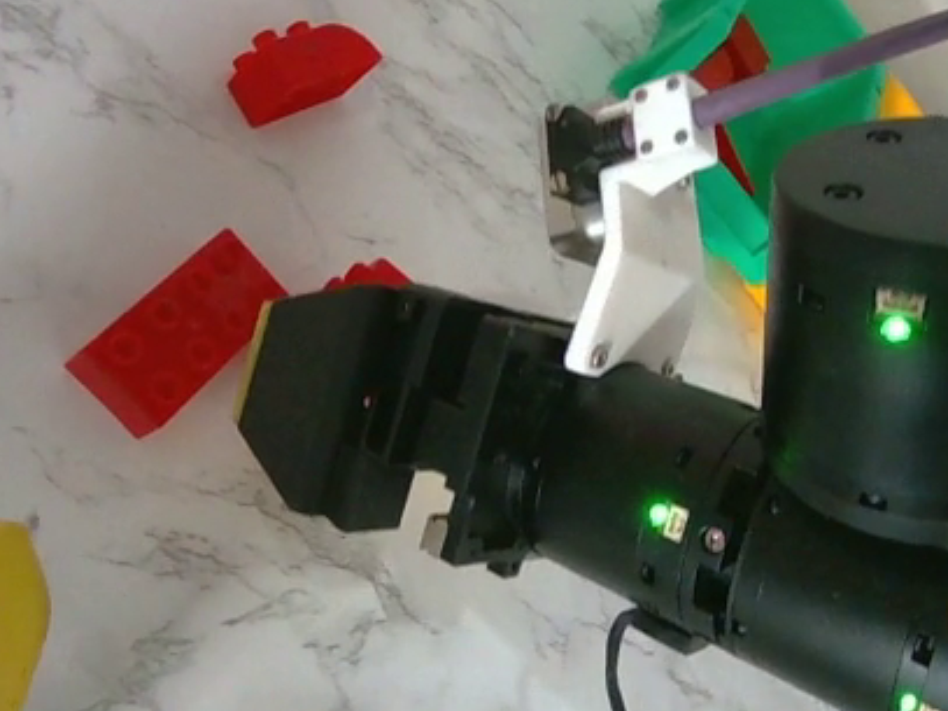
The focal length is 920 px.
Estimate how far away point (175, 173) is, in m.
0.312
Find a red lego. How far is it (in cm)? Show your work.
Location: (180, 334)
Opposite edges: (103, 404), (260, 262)
Size in the image = √((260 - 103)² + (404 - 262)²) = 212 px
Physical size ≈ 6.5 cm
Distance from the camera = focal length · physical size / size in the image = 920 · 6.5 / 212 = 28.2 cm
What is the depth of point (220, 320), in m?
0.281
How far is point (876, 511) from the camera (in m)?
0.160
